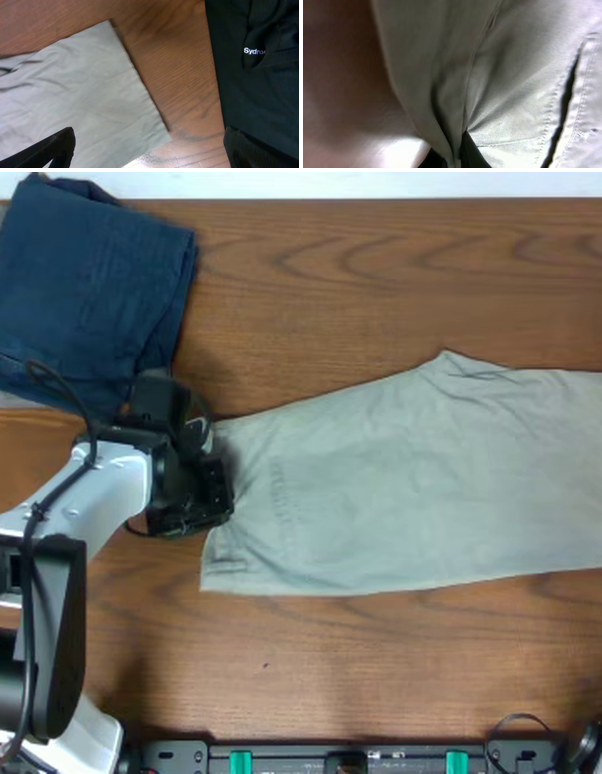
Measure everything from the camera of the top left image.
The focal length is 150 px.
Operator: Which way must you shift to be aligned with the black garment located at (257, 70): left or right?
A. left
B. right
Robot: B.
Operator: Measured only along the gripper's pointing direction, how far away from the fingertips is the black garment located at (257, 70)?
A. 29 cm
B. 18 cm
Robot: B.
